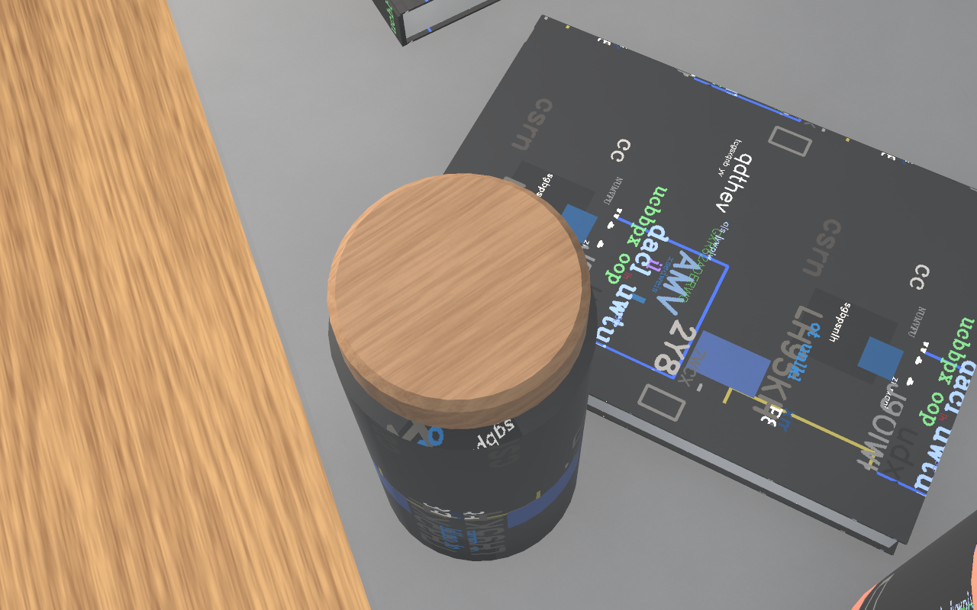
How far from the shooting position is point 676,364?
37.9 centimetres

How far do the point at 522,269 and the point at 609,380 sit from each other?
0.129 meters

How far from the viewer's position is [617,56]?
42.8cm

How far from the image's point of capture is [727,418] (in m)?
0.371

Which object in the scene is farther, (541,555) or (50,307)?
(50,307)

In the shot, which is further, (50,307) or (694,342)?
(50,307)

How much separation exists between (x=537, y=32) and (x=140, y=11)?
1.343 m

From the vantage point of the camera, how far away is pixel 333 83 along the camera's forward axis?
0.446 metres

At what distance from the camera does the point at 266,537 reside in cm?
133.5

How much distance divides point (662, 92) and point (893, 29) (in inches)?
3.90

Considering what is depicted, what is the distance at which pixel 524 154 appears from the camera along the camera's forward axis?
41.3 cm

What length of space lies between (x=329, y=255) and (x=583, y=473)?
11.7cm

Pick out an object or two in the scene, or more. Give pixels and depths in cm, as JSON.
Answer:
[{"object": "jar", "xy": [466, 358], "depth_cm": 24.8}]

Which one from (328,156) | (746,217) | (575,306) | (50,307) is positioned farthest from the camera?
(50,307)

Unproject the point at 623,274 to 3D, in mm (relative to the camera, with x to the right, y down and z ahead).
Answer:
(44, -10, 393)

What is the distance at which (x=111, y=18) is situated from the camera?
5.379ft

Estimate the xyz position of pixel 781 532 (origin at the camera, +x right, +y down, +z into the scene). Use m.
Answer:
(0.091, 0.071, 0.371)

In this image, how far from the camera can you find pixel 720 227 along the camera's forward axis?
399mm
